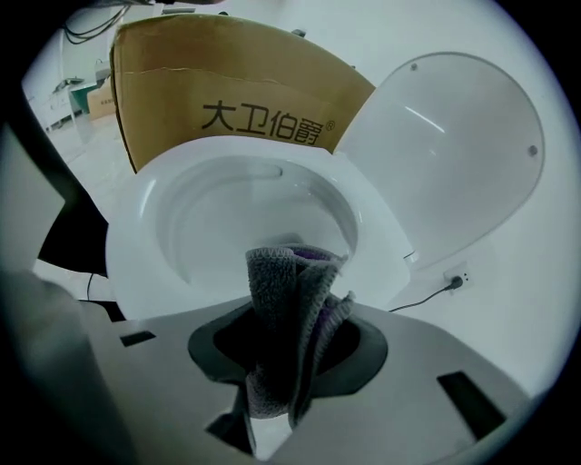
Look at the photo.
* **distance from camera to the spot at pixel (345, 107) (cm):** 31.7
* **sensor-to-spot at pixel (210, 124) distance (cm):** 26.3
* **which nearer the spot at pixel (324, 134) vs the spot at pixel (361, 133):** spot at pixel (361, 133)
* **which farther the spot at pixel (336, 137) vs the spot at pixel (329, 117):** spot at pixel (336, 137)
* **the spot at pixel (209, 134) z distance from camera (cm):** 28.2
* **est. distance the spot at pixel (361, 133) to the spot at pixel (336, 137) (cm):** 17.3
